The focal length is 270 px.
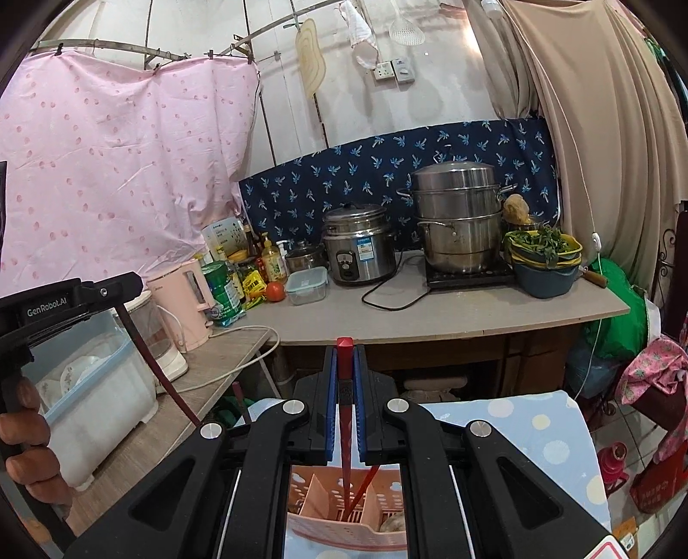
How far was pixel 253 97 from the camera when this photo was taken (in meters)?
1.03

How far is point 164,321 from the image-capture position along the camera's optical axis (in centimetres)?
62.1

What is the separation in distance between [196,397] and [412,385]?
86.0 centimetres

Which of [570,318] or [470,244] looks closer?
[570,318]

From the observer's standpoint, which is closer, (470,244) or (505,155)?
(470,244)

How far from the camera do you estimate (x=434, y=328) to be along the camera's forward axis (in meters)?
0.62

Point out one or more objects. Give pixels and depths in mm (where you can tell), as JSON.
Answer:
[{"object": "table", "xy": [538, 426], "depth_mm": 314}, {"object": "utensil basket", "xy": [339, 507]}]

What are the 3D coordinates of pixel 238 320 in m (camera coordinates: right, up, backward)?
(-0.380, -0.113, -0.888)

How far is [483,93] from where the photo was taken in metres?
0.84

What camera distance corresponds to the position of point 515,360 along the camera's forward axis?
0.72m

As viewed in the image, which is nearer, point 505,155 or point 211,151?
point 505,155

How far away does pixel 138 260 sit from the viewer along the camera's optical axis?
67.9cm

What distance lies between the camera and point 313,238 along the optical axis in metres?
1.25

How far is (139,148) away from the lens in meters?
0.63

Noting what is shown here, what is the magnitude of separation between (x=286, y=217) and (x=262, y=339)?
72.3 centimetres

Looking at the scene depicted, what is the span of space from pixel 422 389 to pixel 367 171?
3.125 ft

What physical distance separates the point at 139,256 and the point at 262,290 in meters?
0.50

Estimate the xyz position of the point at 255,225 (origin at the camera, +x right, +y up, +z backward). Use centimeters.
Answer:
(-46.1, 32.1, -128.0)
